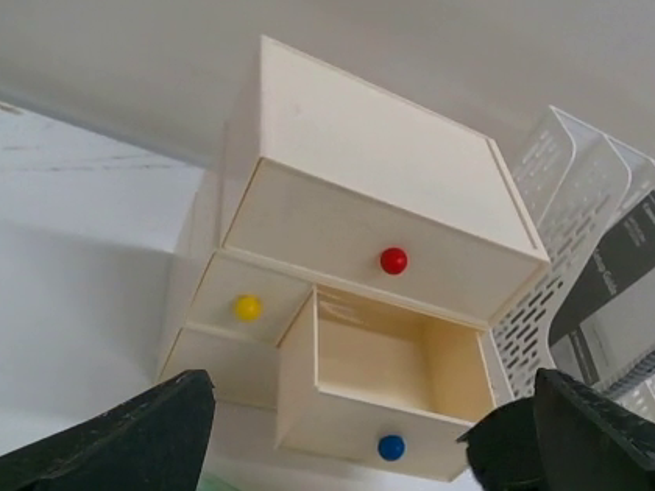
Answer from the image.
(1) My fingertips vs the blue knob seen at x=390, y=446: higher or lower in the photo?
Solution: higher
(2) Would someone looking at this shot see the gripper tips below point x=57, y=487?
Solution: no
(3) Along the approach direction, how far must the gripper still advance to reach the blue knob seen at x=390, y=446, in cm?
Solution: 11.3 centimeters
